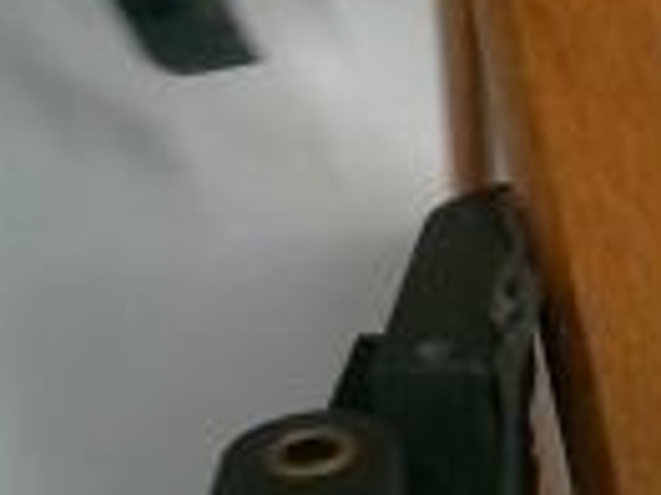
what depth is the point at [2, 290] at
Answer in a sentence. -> From the look of it, the point at [2, 290] is 24.4 cm from the camera.
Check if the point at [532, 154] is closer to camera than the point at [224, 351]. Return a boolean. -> True
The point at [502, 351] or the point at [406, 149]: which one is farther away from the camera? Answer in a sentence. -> As for the point at [502, 351] and the point at [406, 149], the farther away is the point at [406, 149].
